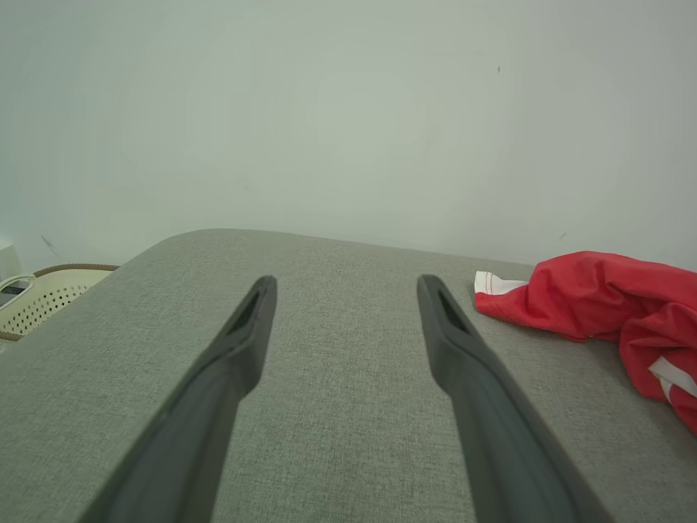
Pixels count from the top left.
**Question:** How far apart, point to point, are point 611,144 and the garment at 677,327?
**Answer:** Around 16.1 inches

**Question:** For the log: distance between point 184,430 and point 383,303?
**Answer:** Around 10.9 inches

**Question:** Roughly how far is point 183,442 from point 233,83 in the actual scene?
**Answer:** Around 23.5 inches

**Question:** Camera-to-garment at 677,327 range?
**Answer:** Around 9.3 inches

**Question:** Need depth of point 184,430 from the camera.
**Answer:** Around 2.5 inches

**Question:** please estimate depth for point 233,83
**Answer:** Around 21.5 inches

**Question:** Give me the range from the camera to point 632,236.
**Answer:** Around 23.2 inches

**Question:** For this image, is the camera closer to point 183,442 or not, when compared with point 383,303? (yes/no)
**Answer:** Yes

